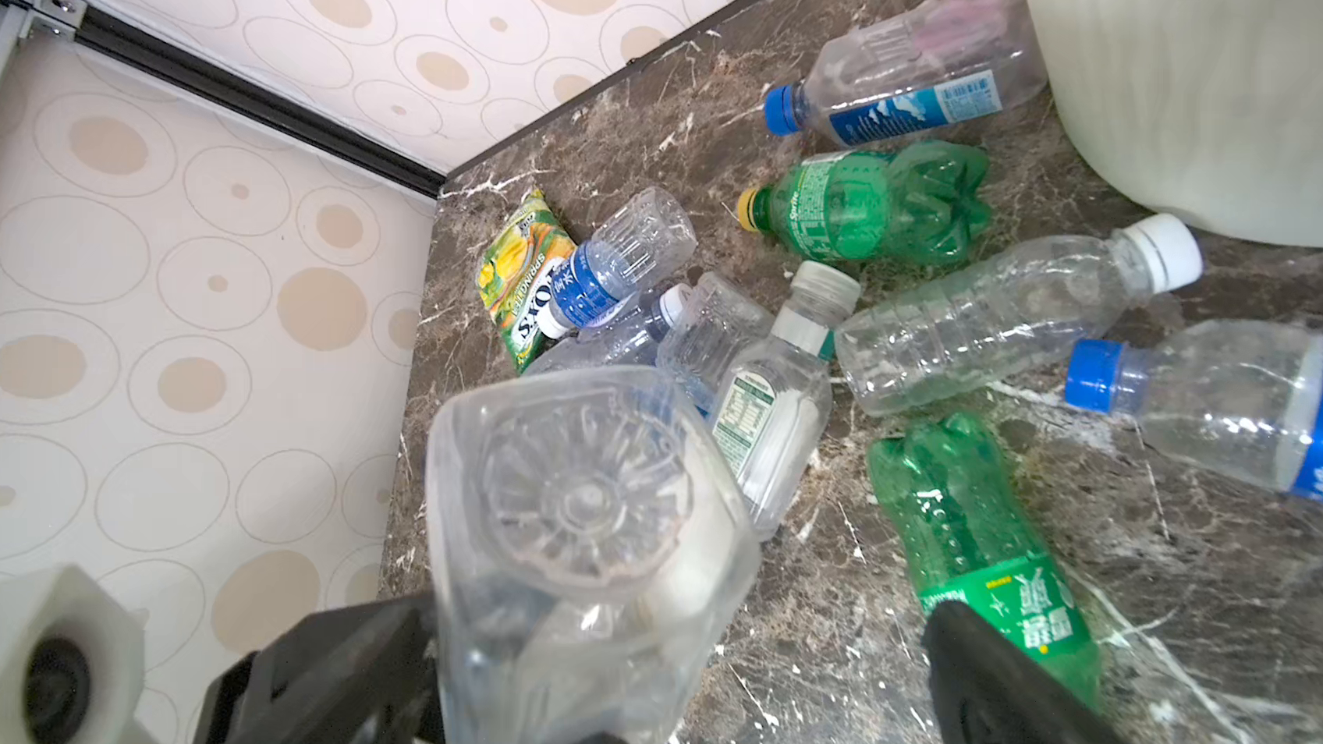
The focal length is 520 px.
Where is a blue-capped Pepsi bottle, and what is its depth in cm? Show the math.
Pixel: (1287, 406)
Endpoints: (1241, 479), (1267, 322)
Apparent size = √((1267 − 1241)² + (479 − 322)²) = 159 px
Physical size ≈ 5.6 cm
Depth = focal length × physical size / apparent size = 520 × 5.6 / 159 = 18.3 cm
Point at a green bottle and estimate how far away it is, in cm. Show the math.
Pixel: (975, 549)
Endpoints: (922, 607), (1044, 545)
Apparent size = √((1044 − 922)² + (607 − 545)²) = 137 px
Physical size ≈ 5.8 cm
Depth = focal length × physical size / apparent size = 520 × 5.8 / 137 = 22.0 cm
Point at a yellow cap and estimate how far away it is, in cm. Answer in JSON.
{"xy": [746, 198], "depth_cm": 38.0}
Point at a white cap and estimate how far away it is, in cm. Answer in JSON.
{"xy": [1162, 237], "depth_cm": 22.9}
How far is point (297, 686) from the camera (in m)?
0.07
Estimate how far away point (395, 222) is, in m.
0.79
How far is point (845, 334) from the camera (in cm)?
29.1
